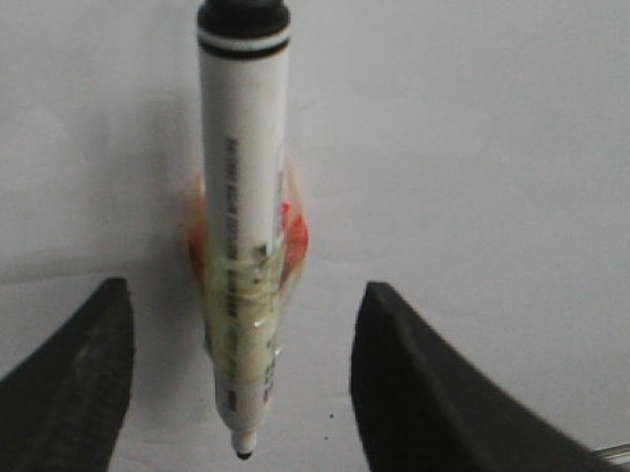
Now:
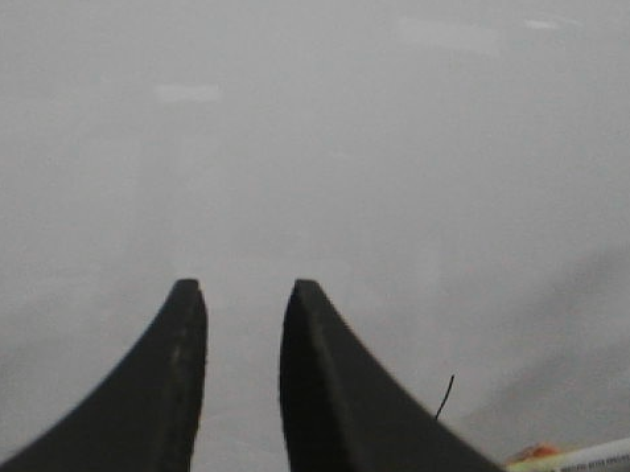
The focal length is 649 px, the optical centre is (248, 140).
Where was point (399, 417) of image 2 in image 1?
on the gripper
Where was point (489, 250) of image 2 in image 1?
out of view
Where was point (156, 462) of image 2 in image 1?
on the gripper
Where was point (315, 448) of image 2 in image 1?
on the gripper
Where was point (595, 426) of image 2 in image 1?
out of view
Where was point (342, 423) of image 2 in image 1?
on the gripper
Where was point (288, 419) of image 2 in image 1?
on the gripper
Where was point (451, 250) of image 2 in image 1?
out of view
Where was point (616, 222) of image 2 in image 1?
out of view
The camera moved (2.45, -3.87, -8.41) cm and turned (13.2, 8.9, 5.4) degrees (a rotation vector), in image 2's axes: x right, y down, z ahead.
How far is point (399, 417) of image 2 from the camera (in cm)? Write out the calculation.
In image 1: it moves with the camera, so can't triangulate
Estimated depth ≈ 7.4 cm
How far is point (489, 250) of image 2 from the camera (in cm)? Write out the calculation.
In image 1: out of view, so can't triangulate
Estimated depth ≈ 29.6 cm
